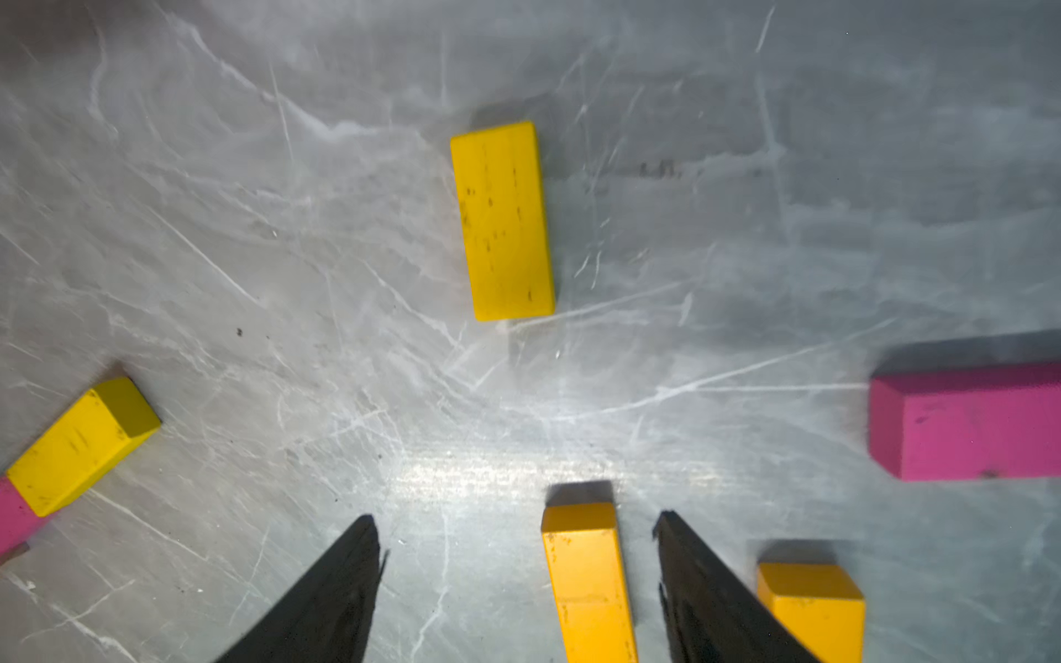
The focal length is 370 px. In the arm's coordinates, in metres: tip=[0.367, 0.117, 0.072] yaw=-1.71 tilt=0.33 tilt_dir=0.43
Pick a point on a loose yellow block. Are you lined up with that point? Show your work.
Loose yellow block: at (505, 222)
Where the gripper would land: (548, 427)
Error right in the picture ≈ -0.015 m
Error up in the picture ≈ 0.076 m
Picture right, in the arm's axes = (cos(yaw), sin(yaw)) = (cos(-1.71), sin(-1.71)) = (-0.139, -0.990)
Picture up, in the arm's axes = (-sin(yaw), cos(yaw)) = (0.990, -0.139)
Move = error right * picture right + error up * picture up = -0.015 * (-0.139, -0.990) + 0.076 * (0.990, -0.139) = (0.077, 0.004) m
Target = tip + move = (0.367, 0.117) + (0.077, 0.004) = (0.444, 0.121) m
Distance to move = sqrt(0.077^2 + 0.004^2) = 0.077 m
Lined up (within 0.02 m)? 0.077 >= 0.02, so no
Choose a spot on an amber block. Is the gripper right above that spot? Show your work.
Amber block: at (587, 573)
Where the gripper would land: (548, 427)
Error right in the picture ≈ 0.017 m
Error up in the picture ≈ -0.051 m
Picture right, in the arm's axes = (cos(yaw), sin(yaw)) = (cos(-1.71), sin(-1.71)) = (-0.139, -0.990)
Picture up, in the arm's axes = (-sin(yaw), cos(yaw)) = (0.990, -0.139)
Move = error right * picture right + error up * picture up = 0.017 * (-0.139, -0.990) + (-0.051) * (0.990, -0.139) = (-0.053, -0.010) m
Target = tip + move = (0.367, 0.117) + (-0.053, -0.010) = (0.314, 0.107) m
Distance to move = sqrt((-0.053)^2 + (-0.010)^2) = 0.054 m
Lined up (within 0.02 m)? 0.054 >= 0.02, so no
